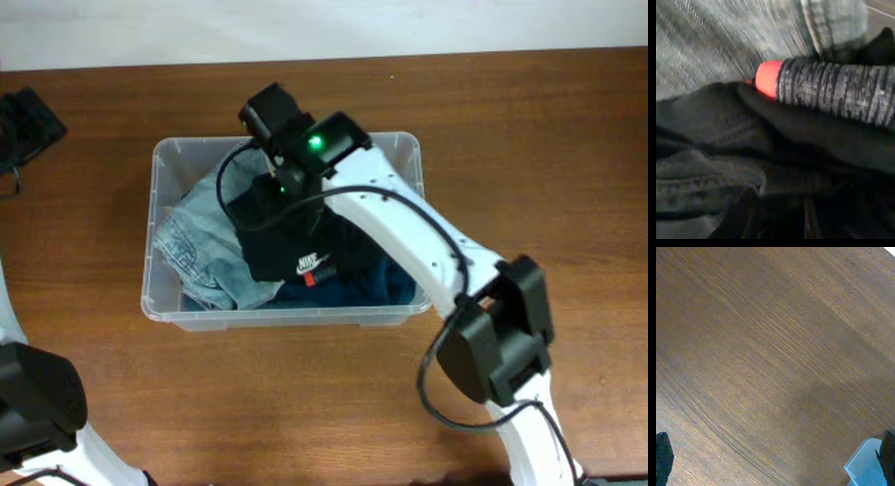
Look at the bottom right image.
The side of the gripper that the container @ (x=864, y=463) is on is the right.
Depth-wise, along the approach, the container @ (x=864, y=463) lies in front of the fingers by 0.166m.
